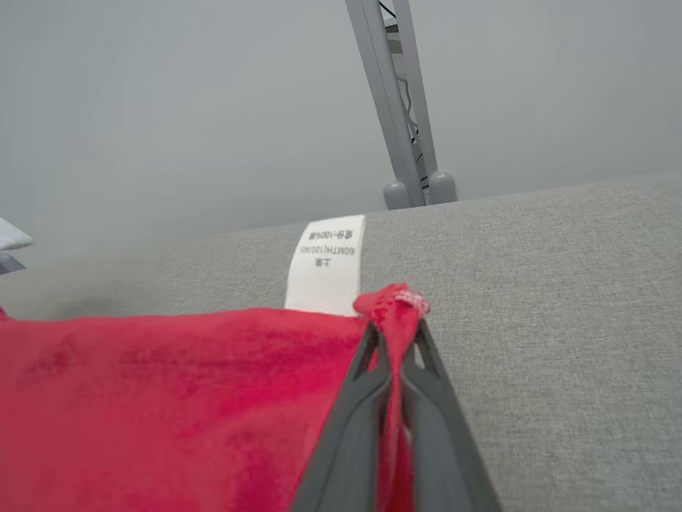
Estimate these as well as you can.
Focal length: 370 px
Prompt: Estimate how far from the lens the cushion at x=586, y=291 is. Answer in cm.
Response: 17.8cm

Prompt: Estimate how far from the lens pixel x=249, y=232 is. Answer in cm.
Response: 35.5cm

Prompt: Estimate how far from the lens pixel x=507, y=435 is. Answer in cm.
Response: 13.6cm

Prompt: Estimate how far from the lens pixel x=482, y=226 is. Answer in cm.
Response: 25.7cm

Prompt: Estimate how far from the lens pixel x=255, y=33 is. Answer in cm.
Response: 51.3cm

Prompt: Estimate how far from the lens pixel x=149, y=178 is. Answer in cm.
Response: 71.6cm

